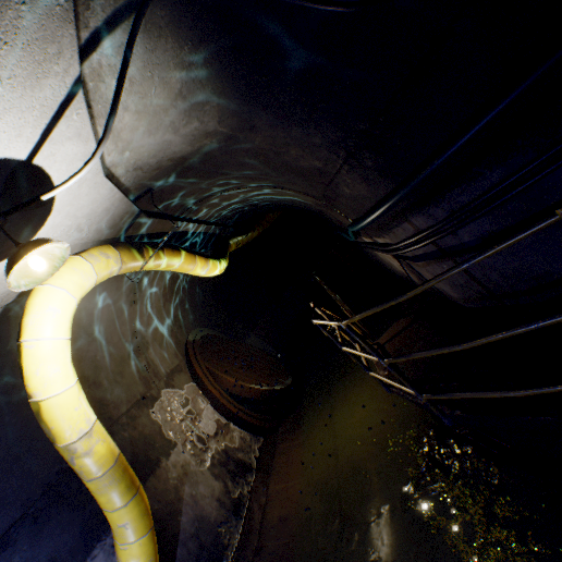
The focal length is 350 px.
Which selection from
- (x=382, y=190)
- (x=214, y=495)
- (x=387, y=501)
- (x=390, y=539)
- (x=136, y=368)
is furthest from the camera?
(x=136, y=368)

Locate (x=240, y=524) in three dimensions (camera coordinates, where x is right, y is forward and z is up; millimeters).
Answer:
(-651, 5347, -3777)

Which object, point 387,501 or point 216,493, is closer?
point 387,501

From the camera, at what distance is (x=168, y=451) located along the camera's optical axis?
17.5 feet

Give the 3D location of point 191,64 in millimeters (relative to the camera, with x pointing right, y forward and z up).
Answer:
(-694, 2628, 1652)

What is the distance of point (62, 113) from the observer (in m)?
2.24

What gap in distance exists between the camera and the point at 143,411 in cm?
550

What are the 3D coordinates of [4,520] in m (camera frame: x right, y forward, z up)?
(-3.09, 3.64, -2.67)

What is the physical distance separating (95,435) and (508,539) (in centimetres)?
378

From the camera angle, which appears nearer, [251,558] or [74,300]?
[74,300]

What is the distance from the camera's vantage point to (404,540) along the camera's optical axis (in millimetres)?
3849

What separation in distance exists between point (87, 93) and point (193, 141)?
1.18 m

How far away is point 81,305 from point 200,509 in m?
3.43

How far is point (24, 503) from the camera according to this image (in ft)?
12.4

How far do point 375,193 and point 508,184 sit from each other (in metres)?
1.22

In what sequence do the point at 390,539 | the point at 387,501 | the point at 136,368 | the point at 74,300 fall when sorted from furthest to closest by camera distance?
the point at 136,368, the point at 387,501, the point at 390,539, the point at 74,300

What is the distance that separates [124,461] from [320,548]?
283cm

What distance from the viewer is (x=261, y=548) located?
498 cm

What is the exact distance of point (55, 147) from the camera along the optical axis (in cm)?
239

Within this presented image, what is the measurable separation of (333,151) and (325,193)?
94 centimetres

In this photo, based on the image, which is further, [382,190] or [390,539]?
[390,539]

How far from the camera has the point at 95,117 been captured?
2.63 m

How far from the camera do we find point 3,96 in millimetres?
1838
